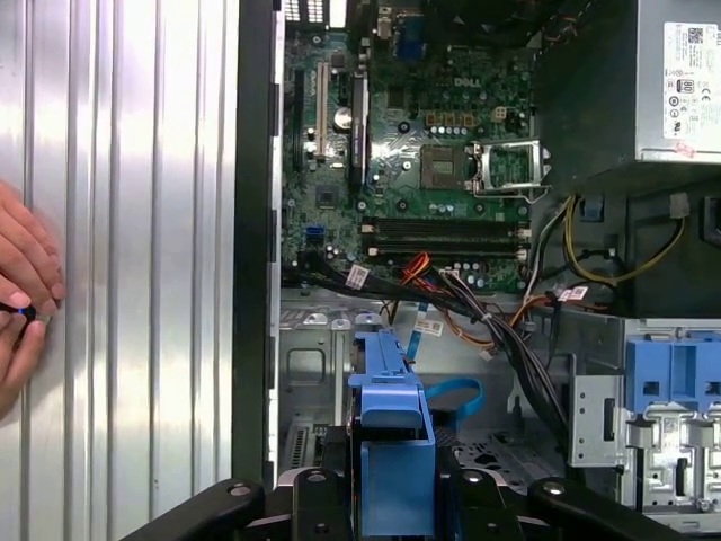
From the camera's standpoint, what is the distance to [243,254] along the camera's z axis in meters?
0.262

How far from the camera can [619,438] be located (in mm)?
293

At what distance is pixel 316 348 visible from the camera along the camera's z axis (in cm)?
43.6

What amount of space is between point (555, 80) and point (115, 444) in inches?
21.14

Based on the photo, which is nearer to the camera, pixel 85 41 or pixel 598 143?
pixel 598 143

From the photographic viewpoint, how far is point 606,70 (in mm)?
327

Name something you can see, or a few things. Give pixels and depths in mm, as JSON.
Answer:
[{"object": "caddy", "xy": [391, 411], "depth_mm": 124}]

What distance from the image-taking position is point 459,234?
42.3cm

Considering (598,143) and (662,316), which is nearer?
(598,143)

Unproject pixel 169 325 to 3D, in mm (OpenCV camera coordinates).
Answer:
(-182, 48, 432)

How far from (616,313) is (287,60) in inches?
14.89

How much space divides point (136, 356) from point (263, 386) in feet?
0.751

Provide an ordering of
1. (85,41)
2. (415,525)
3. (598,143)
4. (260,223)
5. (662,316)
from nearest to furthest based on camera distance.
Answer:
(415,525), (260,223), (598,143), (662,316), (85,41)

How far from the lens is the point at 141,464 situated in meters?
0.431

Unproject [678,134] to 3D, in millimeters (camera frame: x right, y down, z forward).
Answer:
(216, -95, 298)

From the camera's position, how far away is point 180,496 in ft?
1.418

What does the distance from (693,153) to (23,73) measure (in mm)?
570

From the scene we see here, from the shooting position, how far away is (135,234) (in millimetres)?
430
